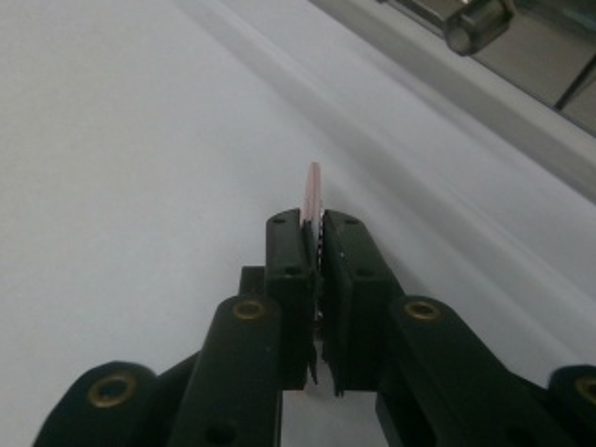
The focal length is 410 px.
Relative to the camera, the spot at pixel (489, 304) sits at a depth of 11.6 cm.
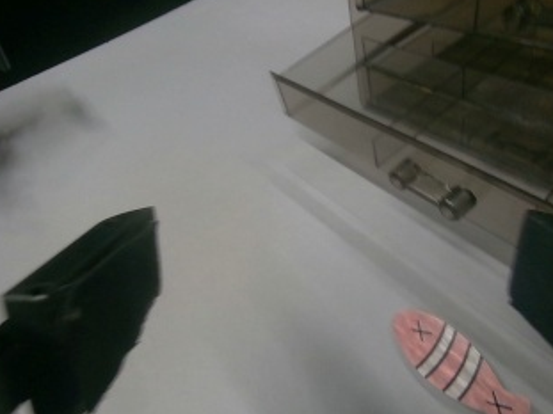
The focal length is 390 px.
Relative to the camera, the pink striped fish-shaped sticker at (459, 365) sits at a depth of 14.8 cm.
